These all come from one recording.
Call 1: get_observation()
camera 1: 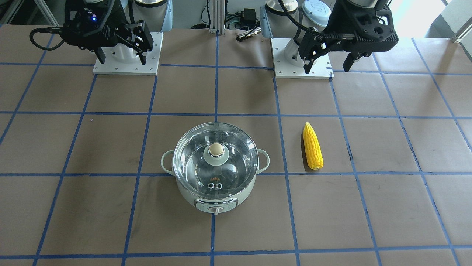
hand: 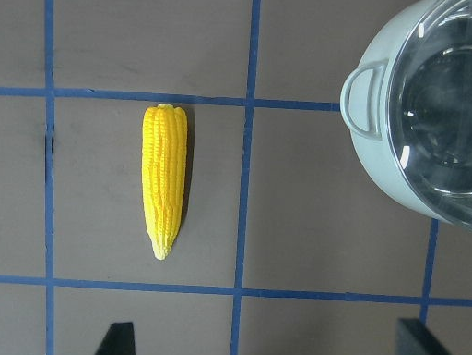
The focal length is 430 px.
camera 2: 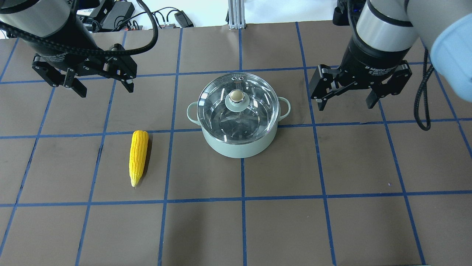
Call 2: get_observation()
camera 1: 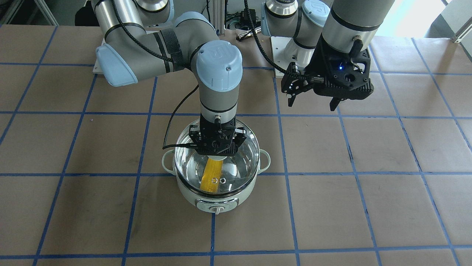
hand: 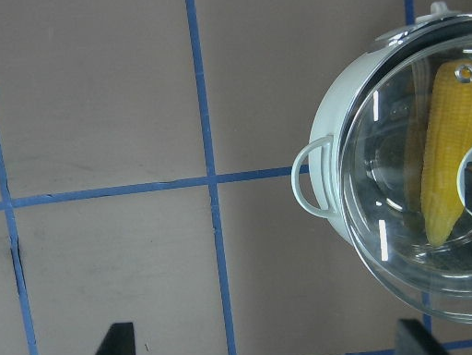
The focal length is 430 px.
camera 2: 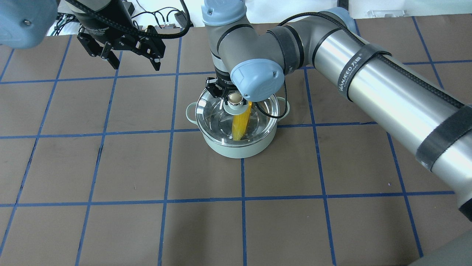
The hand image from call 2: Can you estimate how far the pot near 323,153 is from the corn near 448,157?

122 millimeters.

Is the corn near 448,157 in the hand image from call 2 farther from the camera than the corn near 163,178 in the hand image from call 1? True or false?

False.

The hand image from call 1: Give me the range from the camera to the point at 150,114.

473 millimeters.

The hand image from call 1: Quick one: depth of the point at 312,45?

503 millimeters.

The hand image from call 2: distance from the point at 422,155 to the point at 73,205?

394 millimeters.

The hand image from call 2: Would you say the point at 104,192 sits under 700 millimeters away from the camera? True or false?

True.

